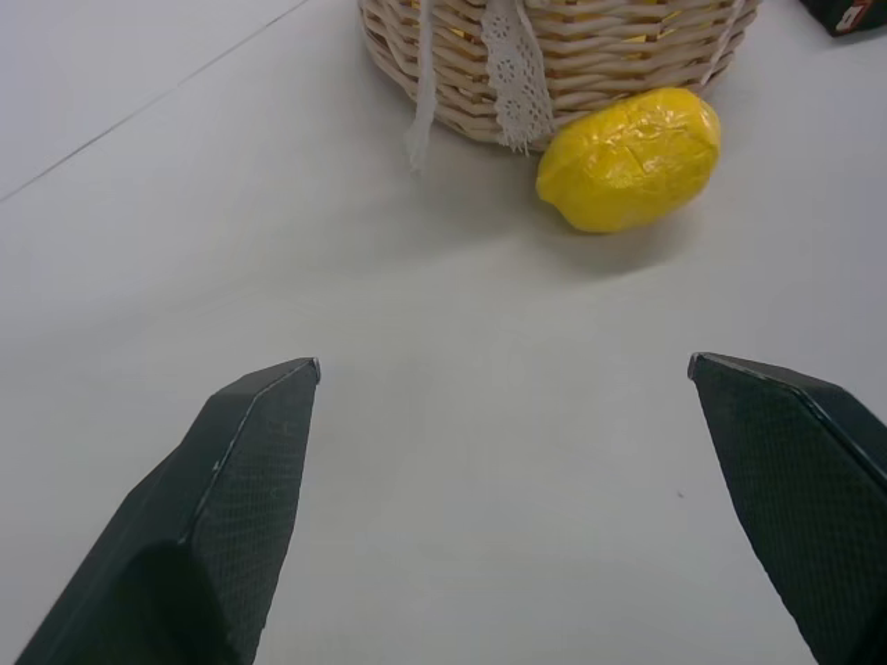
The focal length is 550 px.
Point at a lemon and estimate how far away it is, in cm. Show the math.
Position in the image: (629, 157)
Endpoints: (607, 108), (655, 220)
Size in the image = sqrt((655 - 607)**2 + (220 - 108)**2) = 122 px
Actual size ~ 4.9 cm
Depth = focal length * actual size / size in the image = 550 * 4.9 / 122 = 22.1 cm
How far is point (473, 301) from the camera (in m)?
0.228
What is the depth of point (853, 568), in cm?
6.2
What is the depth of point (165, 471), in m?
0.062
